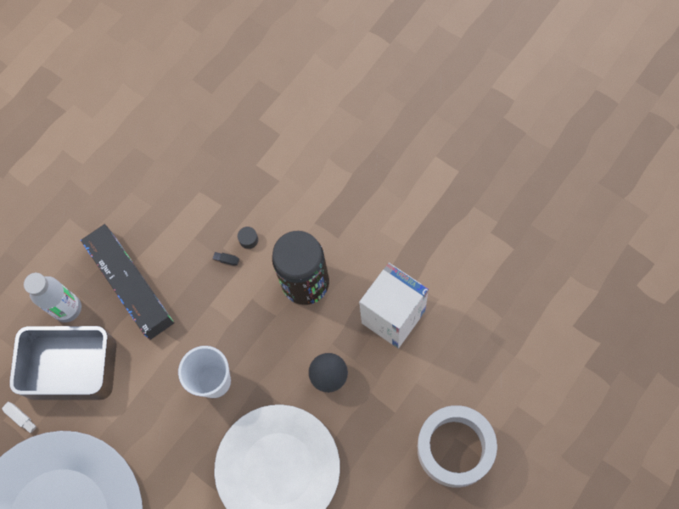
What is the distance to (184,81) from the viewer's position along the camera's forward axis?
1471 mm

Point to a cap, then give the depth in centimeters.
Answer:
(248, 237), 135.5 centimeters

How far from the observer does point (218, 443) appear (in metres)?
1.28

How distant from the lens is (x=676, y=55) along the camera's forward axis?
4.724 feet

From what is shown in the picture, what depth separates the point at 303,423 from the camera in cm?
126.7

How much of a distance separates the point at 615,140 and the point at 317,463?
68.0 cm

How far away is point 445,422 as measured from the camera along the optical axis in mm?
1255

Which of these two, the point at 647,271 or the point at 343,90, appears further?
the point at 343,90

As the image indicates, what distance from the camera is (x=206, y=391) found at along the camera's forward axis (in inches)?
51.11

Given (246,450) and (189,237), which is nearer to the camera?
(246,450)

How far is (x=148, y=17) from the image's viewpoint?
1515 millimetres

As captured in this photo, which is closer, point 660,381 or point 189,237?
point 660,381

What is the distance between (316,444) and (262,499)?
10.6 centimetres

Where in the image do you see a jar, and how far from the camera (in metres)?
[300,267], 1.208 metres

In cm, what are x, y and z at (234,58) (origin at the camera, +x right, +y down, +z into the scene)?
(-17.5, -32.6, 148.0)

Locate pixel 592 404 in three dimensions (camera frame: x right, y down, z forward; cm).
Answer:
(36.2, 21.4, 126.8)

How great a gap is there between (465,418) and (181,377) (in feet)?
1.30

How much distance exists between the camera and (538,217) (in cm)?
136.3

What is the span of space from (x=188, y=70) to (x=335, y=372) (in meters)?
0.58
